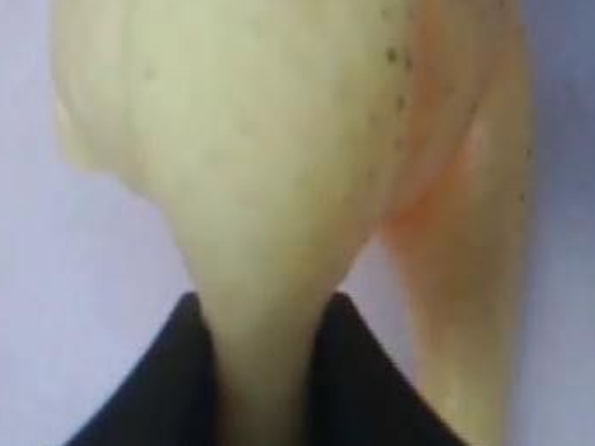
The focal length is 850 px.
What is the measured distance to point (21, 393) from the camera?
0.19 m

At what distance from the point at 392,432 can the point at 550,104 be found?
0.12m

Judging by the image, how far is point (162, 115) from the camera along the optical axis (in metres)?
0.09

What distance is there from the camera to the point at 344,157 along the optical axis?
3.48 inches

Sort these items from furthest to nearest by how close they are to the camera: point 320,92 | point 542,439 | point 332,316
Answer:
point 542,439 > point 332,316 > point 320,92

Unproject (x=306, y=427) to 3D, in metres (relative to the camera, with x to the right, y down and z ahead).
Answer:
(0.001, 0.023, 0.101)

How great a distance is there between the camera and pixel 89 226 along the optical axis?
0.19 m

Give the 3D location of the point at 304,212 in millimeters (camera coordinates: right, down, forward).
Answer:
(1, -1, 88)

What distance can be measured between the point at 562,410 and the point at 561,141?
0.174 feet

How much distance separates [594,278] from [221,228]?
0.359ft

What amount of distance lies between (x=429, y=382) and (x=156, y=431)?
0.08 m

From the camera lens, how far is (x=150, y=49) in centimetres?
9.1

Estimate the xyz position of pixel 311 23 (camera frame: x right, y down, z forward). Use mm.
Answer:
(1, -21, 87)

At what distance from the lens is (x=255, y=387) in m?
0.10

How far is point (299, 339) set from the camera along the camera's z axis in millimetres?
94

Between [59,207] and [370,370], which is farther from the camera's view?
[59,207]

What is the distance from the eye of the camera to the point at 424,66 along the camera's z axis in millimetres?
99

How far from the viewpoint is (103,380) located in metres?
0.19

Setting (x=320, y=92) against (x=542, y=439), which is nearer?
(x=320, y=92)

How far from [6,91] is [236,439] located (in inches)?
5.21

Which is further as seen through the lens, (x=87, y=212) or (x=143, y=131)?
(x=87, y=212)

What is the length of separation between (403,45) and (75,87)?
41 millimetres

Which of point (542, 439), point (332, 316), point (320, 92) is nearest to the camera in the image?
point (320, 92)
